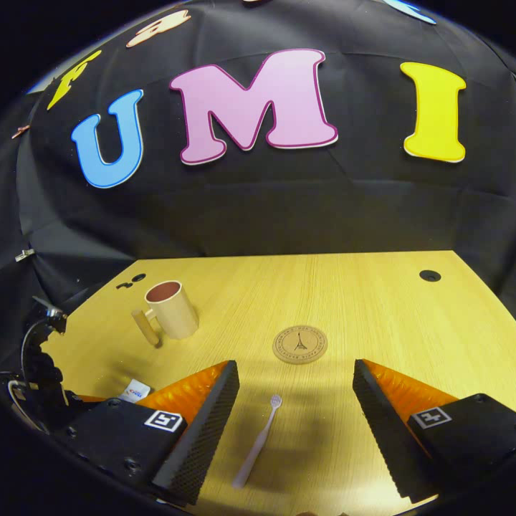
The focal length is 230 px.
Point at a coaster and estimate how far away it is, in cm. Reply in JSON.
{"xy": [299, 346], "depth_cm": 34.4}
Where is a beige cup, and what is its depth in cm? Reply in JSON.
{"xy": [171, 310], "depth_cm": 35.1}
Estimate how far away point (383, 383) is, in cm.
10.6
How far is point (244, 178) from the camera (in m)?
0.498
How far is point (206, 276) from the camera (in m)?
0.584
